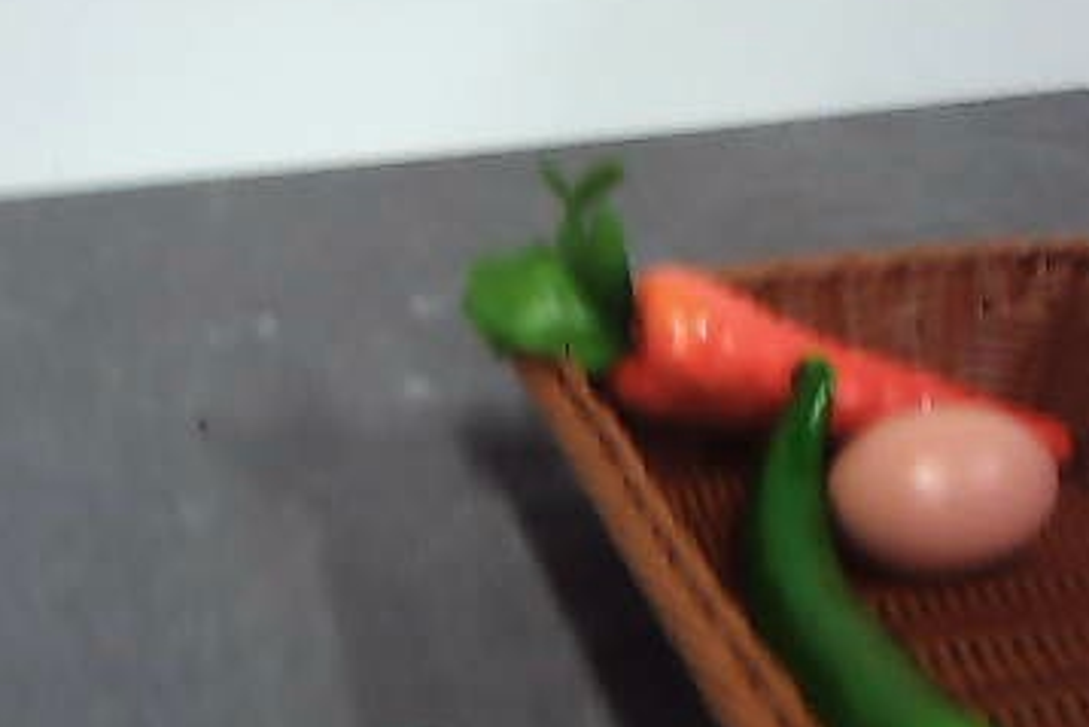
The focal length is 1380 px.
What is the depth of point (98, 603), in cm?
40.3
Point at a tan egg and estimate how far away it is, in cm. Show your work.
Pixel: (944, 488)
Edge pixels: (836, 511), (1053, 468)
Span in the image = sqrt((1053 - 836)^2 + (511 - 468)^2) = 221 px
Actual span ≈ 5.6 cm
Distance = focal length * actual span / span in the image = 1380 * 5.6 / 221 = 35.0 cm
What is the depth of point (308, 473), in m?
0.47
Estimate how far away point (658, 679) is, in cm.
35.9
